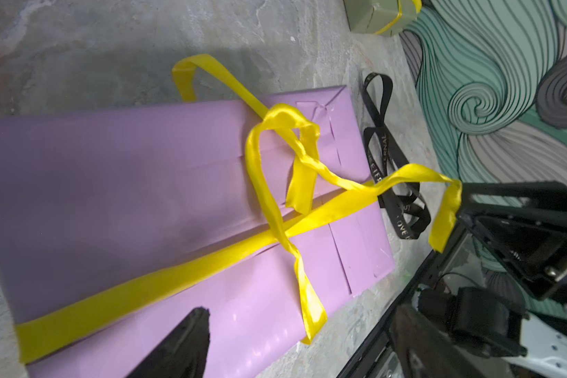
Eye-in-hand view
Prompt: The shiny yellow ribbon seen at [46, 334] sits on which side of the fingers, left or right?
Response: Left.

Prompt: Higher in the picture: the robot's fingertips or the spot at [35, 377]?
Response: The robot's fingertips.

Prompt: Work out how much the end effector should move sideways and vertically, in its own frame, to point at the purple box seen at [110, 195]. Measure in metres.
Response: Left: 0.096 m / up: 0.031 m.

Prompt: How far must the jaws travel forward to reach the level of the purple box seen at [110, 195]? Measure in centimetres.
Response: Roughly 3.9 cm.

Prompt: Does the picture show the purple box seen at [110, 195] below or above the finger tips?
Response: Above.

